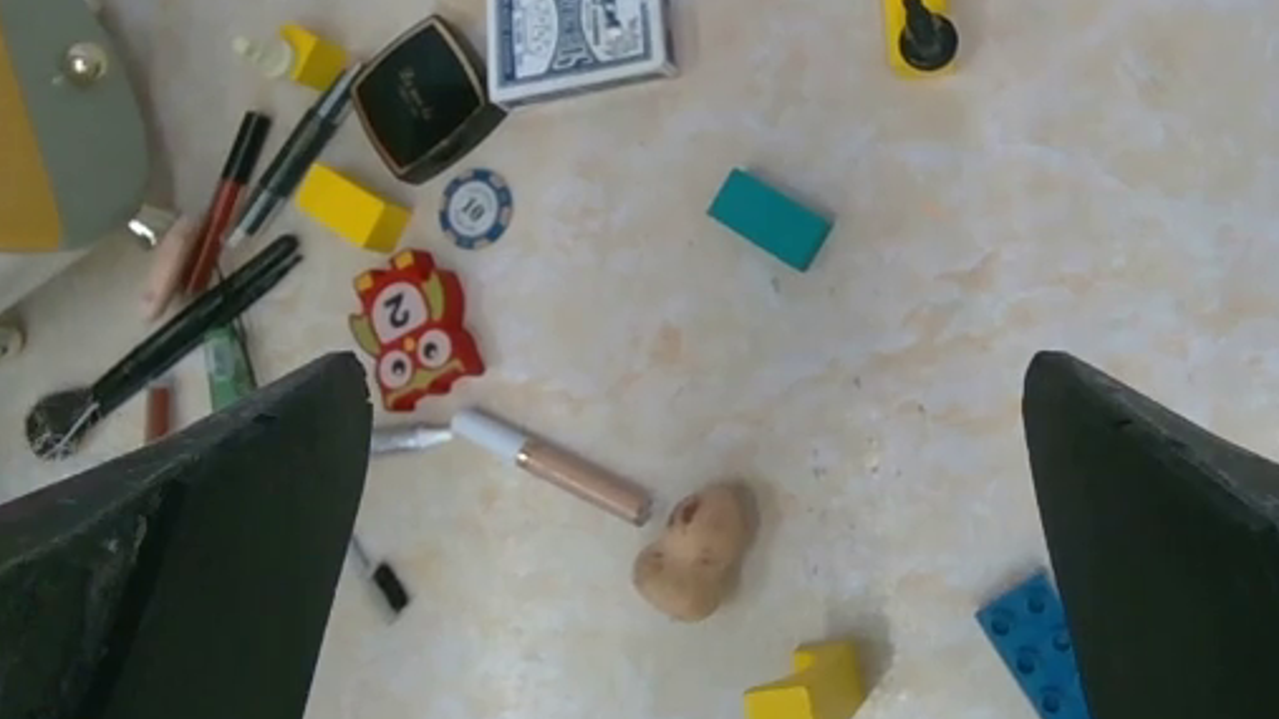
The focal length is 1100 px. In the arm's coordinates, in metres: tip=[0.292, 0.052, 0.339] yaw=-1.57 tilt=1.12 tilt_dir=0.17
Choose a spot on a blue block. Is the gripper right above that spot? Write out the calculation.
Blue block: pixel (750, 205)
Where the gripper would land: (961, 433)
Gap right in the picture ≈ -0.086 m
Gap up in the picture ≈ 0.099 m
Picture right, in the arm's axes = (cos(yaw), sin(yaw)) = (cos(-1.57), sin(-1.57)) = (0.001, -1.000)
Picture up, in the arm's axes = (-sin(yaw), cos(yaw)) = (1.000, 0.001)
Move = gap right × picture right + gap up × picture up = -0.086 × (0.001, -1.000) + 0.099 × (1.000, 0.001) = (0.099, 0.086) m
New position = tip + move = (0.292, 0.052) + (0.099, 0.086) = (0.391, 0.138) m
Length of the move = √(0.099² + 0.086²) = 0.131 m
Lined up (within 0.02 m)? 0.131 ≥ 0.02, so no
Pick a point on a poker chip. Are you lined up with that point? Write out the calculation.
Poker chip: pixel (475, 198)
Where the gripper would land: (961, 433)
Gap right in the picture ≈ -0.229 m
Gap up in the picture ≈ 0.115 m
Picture right, in the arm's axes = (cos(yaw), sin(yaw)) = (cos(-1.57), sin(-1.57)) = (0.001, -1.000)
Picture up, in the arm's axes = (-sin(yaw), cos(yaw)) = (1.000, 0.001)
Move = gap right × picture right + gap up × picture up = -0.229 × (0.001, -1.000) + 0.115 × (1.000, 0.001) = (0.115, 0.229) m
New position = tip + move = (0.292, 0.052) + (0.115, 0.229) = (0.407, 0.281) m
Length of the move = √(0.115² + 0.229²) = 0.256 m
Lined up (within 0.02 m)? 0.256 ≥ 0.02, so no
